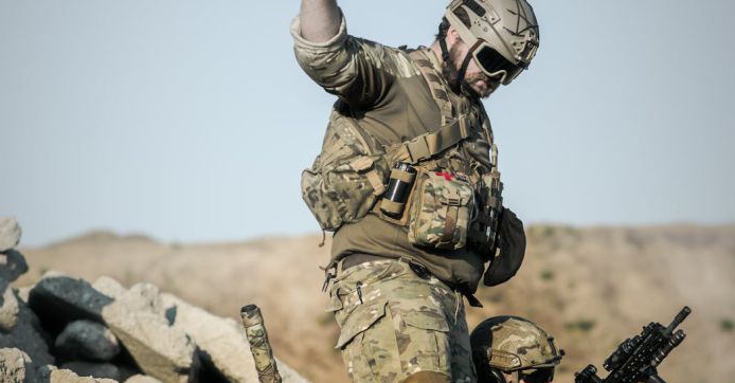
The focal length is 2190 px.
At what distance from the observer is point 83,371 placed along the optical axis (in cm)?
1547

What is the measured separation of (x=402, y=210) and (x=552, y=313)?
2763 centimetres

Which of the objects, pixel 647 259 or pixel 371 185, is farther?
pixel 647 259

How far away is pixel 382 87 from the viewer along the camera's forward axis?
10.3 metres

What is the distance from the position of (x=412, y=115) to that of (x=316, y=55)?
3.99 feet

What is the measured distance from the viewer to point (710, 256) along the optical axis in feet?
143

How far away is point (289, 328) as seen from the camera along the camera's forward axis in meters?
38.2

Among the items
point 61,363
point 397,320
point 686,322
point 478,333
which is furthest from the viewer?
point 686,322

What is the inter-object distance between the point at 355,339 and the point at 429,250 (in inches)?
27.1

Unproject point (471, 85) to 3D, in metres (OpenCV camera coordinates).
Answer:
(0.52, -0.53, 10.95)

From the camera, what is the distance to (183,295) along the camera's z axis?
4121 centimetres

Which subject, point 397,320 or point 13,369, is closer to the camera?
point 397,320

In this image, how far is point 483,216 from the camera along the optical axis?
11029 mm

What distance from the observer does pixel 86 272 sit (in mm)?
41850

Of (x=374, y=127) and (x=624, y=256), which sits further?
(x=624, y=256)

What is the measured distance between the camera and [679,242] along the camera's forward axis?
144 feet

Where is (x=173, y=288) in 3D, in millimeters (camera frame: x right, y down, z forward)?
(-3717, 1853, 41802)

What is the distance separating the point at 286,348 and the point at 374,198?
2717 cm

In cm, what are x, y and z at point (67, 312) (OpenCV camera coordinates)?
(-228, 92, 1658)

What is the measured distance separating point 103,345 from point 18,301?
3.97 feet

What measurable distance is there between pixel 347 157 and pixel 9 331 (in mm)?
5339

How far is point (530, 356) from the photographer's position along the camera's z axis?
38.7 feet

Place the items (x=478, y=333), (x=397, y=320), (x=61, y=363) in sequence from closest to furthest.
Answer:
(x=397, y=320) < (x=478, y=333) < (x=61, y=363)
